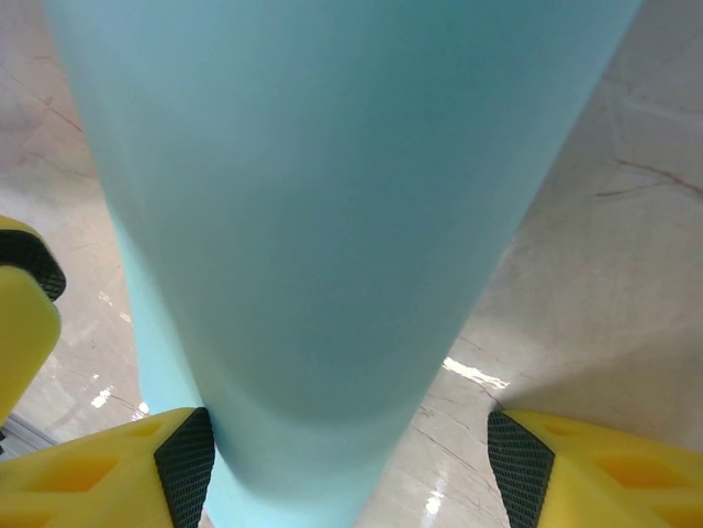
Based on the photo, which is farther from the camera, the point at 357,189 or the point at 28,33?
the point at 28,33

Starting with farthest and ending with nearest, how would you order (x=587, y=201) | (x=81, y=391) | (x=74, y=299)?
(x=81, y=391)
(x=74, y=299)
(x=587, y=201)

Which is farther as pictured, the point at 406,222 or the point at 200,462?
the point at 200,462

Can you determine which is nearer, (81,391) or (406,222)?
(406,222)

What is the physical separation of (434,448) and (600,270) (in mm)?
62

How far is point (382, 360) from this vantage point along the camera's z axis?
8.6cm

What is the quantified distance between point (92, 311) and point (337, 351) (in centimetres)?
10.2

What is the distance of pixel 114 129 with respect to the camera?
0.09m

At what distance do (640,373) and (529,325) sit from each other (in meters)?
0.02

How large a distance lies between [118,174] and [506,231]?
0.268 feet

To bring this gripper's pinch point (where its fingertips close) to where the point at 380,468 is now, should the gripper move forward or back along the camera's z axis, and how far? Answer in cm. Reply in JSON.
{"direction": "forward", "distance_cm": 2.7}

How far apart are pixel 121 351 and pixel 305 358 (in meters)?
0.10

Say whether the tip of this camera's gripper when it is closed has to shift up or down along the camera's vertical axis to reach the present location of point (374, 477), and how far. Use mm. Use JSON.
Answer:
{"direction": "down", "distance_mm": 26}

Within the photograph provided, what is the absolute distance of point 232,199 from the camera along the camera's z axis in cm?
7.6

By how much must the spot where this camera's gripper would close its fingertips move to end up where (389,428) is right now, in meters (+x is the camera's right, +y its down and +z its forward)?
(0.009, 0.004, 0.012)

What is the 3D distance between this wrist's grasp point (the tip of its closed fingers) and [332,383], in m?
0.01

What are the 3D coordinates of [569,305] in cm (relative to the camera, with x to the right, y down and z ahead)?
(3.6, 0.6, 6.9)

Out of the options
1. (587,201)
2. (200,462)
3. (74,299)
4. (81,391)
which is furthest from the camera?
(81,391)

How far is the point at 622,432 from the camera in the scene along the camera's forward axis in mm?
74

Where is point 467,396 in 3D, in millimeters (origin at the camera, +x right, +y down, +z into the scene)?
(25, 28, 91)

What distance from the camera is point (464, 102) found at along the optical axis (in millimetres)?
54

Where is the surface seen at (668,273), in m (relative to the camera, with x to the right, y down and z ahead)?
(0.046, 0.001, 0.060)

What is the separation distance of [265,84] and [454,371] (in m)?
0.06

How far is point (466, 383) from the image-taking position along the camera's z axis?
3.49 inches

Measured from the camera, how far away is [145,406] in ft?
0.56

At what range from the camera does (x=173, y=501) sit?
75mm

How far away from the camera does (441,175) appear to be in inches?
2.37
